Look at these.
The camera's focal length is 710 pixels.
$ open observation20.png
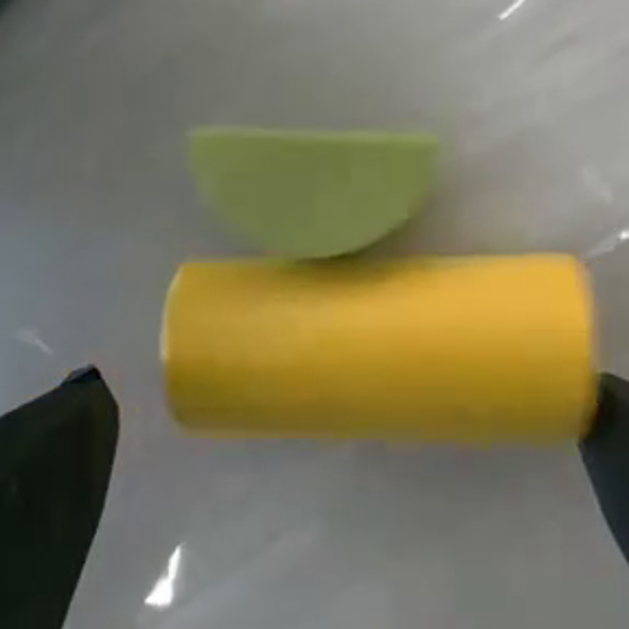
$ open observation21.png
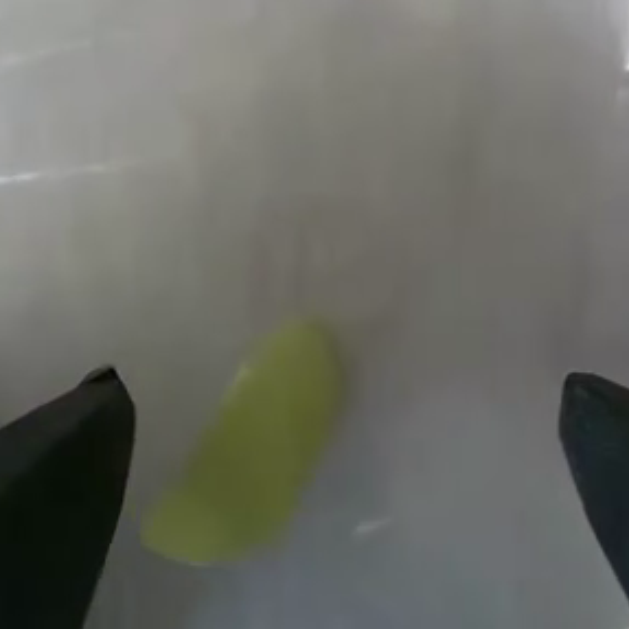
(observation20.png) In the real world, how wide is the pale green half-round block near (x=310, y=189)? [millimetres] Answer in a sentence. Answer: I'd estimate 19 mm.
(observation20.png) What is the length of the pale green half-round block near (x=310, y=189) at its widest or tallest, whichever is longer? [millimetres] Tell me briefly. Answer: Best guess, 35 mm.
